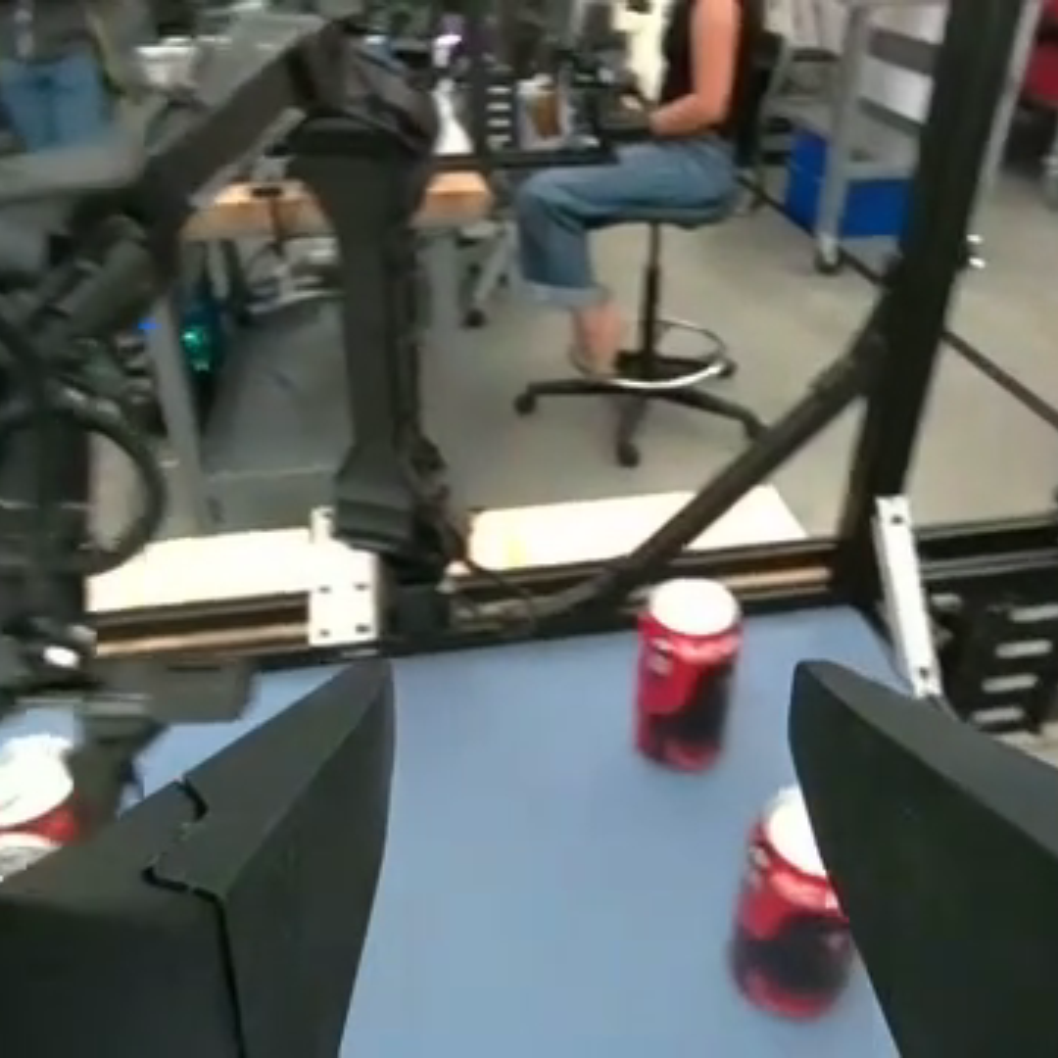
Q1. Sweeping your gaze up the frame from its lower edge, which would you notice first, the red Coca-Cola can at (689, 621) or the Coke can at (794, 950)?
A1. the Coke can

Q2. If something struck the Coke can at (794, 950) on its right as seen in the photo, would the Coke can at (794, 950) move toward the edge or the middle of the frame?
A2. the middle

